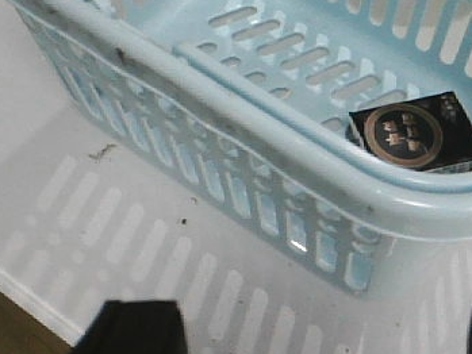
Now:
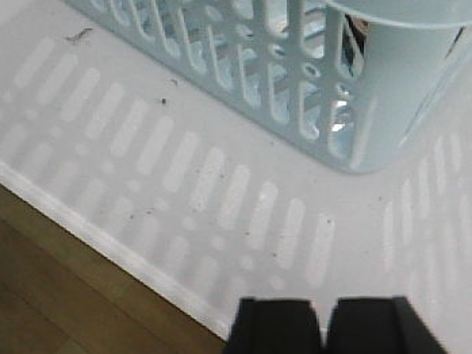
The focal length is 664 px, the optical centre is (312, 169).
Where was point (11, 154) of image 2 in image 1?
[35, 281]
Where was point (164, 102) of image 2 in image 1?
[183, 222]
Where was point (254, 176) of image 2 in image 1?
[272, 301]
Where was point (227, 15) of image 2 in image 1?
[246, 170]
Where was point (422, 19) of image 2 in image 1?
[436, 236]
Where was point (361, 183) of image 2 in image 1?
[378, 306]
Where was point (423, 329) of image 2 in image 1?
on the gripper
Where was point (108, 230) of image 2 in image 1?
out of view
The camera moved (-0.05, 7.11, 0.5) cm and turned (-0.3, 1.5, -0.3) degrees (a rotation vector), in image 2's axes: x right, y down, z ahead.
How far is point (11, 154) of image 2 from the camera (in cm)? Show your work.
In image 1: (35, 281)
Lens distortion: small
With the camera's turn undone = (35, 281) rotated by (0.3, -1.5, 0.3) degrees = (14, 277)
Disparity in y = 277 − 154 = 123 px
Pixels from centre = 277 − 169 = 108 px
Depth = (focal length × move down − pixels from centre × move ahead) / disparity = (664 × 7.11 − 108 × 0.5) / 123 = (4721.04 − 54) / 123 = 4667.04 / 123 = 37.9 cm
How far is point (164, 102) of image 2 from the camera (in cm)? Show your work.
In image 1: (183, 222)
Lens distortion: small
With the camera's turn undone = (183, 222) rotated by (0.3, -1.5, 0.3) degrees = (165, 218)
Disparity in y = 218 − 102 = 116 px
Pixels from centre = 218 − 169 = 49 px
Depth = (focal length × move down − pixels from centre × move ahead) / disparity = (664 × 7.11 − 49 × 0.5) / 116 = (4721.04 − 24.5) / 116 = 4696.54 / 116 = 40.5 cm
